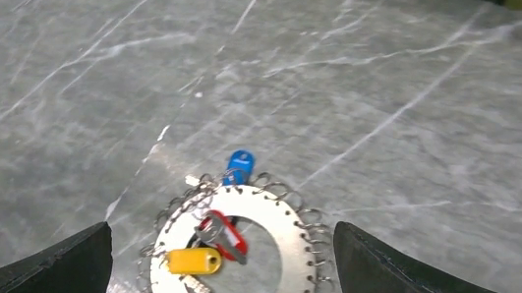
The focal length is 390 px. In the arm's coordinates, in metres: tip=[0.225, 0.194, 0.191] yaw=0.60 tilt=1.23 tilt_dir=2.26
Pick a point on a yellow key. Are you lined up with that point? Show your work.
Yellow key: at (190, 260)
Going straight down, the gripper lands at: (282, 279)
Error right in the image ≈ -0.075 m
Error up in the image ≈ 0.016 m
Image right, in the arm's axes = (cos(yaw), sin(yaw)) = (cos(0.60), sin(0.60)) = (0.825, 0.565)
Image up, in the arm's axes = (-sin(yaw), cos(yaw)) = (-0.565, 0.825)
Move = error right × image right + error up × image up = -0.075 × (0.825, 0.565) + 0.016 × (-0.565, 0.825) = (-0.071, -0.029) m
New position = tip + move = (0.225, 0.194) + (-0.071, -0.029) = (0.154, 0.165) m
Length of the move = √((-0.071)² + (-0.029)²) = 0.077 m
Lined up (within 0.02 m)? 0.077 ≥ 0.02, so no
